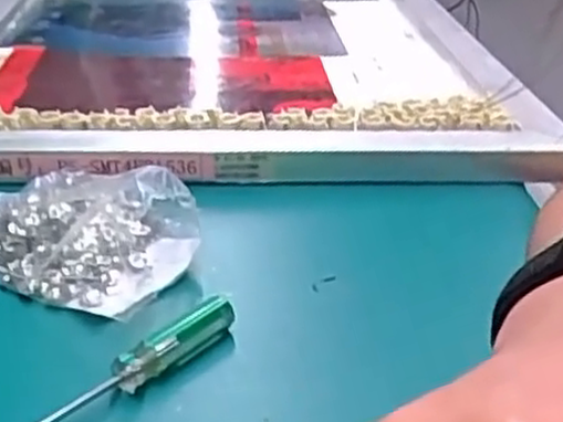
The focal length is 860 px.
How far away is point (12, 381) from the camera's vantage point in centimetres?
32.3

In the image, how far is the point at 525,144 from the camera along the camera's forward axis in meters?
0.49

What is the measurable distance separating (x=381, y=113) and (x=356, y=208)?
2.50 inches

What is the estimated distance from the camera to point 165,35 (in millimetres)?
722

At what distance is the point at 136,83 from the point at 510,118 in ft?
0.87

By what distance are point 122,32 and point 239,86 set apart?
171mm

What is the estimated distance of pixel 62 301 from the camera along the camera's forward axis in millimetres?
360

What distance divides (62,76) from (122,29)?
133mm

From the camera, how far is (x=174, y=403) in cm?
30.7

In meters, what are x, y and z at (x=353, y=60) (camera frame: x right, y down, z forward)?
(0.056, -0.118, 0.672)

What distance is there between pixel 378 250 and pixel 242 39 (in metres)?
0.30

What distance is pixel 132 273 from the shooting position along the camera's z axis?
377 millimetres

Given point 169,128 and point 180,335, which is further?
point 169,128

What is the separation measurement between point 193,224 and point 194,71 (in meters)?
0.28

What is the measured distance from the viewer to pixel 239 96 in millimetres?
592

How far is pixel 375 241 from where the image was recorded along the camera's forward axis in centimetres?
48.5

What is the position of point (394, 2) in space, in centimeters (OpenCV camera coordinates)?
(10.7, -19.8, 82.0)

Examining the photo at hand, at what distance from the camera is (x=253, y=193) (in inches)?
18.60

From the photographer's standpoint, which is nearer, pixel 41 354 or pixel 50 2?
pixel 41 354

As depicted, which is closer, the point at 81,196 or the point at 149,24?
the point at 81,196

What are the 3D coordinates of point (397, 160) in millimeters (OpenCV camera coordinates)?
(64, -28, 474)

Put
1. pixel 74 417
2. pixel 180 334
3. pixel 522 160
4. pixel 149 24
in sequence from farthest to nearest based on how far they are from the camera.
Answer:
1. pixel 149 24
2. pixel 522 160
3. pixel 180 334
4. pixel 74 417

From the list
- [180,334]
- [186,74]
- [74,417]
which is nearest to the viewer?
[74,417]
